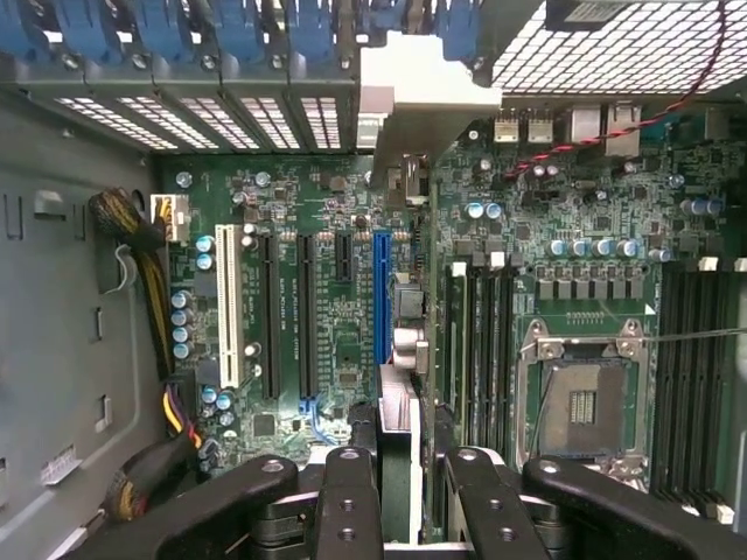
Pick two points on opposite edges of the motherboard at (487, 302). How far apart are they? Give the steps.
Physical size ≈ 31.2 cm
Opposite edges: (172, 292), (727, 310)
Size in the image = sqrt((727 - 172)^2 + (310 - 292)^2) = 555 px
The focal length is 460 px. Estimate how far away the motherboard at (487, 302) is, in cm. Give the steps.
Distance = focal length * physical size / size in the image = 460 * 31.2 / 555 = 25.9 cm
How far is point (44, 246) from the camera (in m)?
0.161
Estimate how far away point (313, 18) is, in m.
0.124
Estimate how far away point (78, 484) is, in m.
0.178
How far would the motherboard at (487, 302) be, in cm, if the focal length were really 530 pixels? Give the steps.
Distance = focal length * physical size / size in the image = 530 * 31.2 / 555 = 29.8 cm
